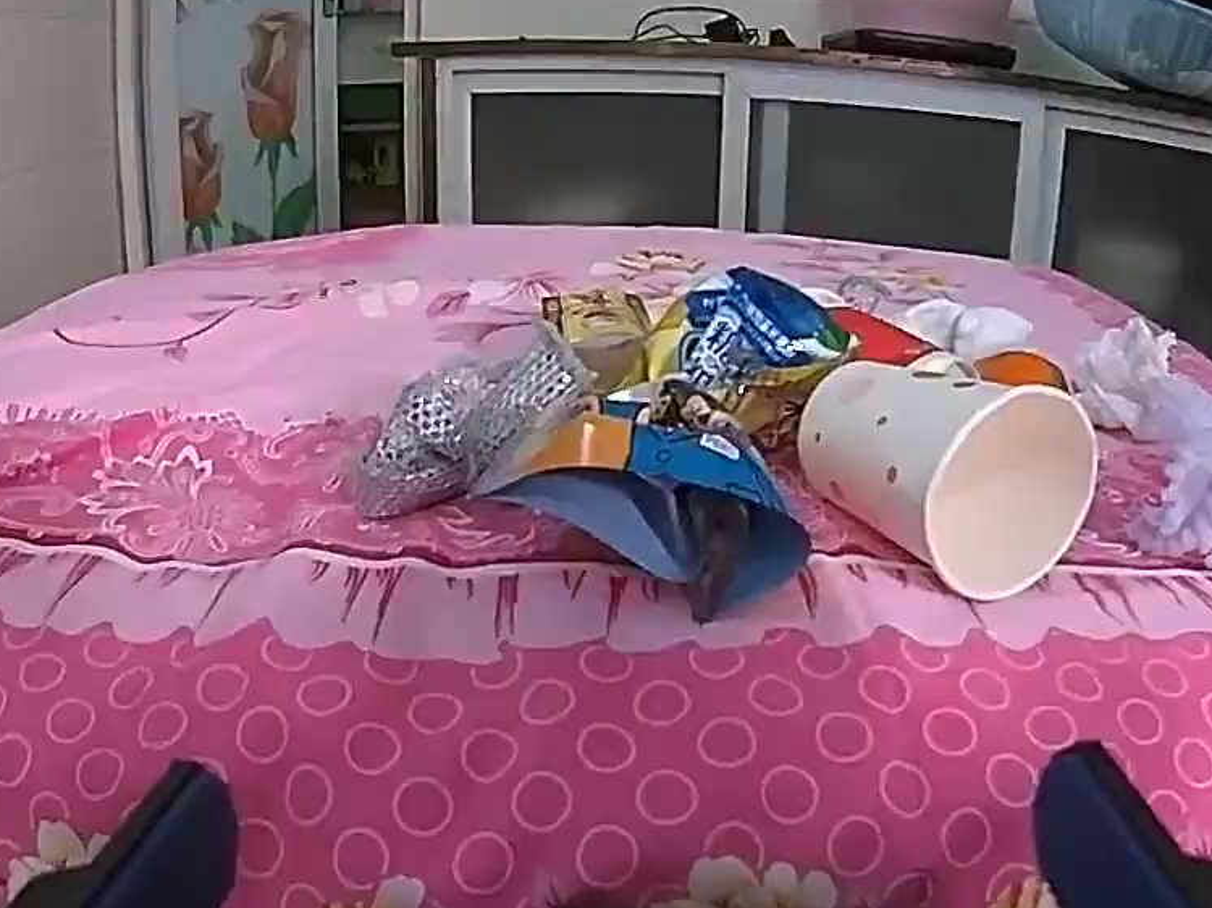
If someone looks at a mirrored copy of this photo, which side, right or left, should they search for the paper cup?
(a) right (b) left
b
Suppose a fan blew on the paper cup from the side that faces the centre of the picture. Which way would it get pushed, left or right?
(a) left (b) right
b
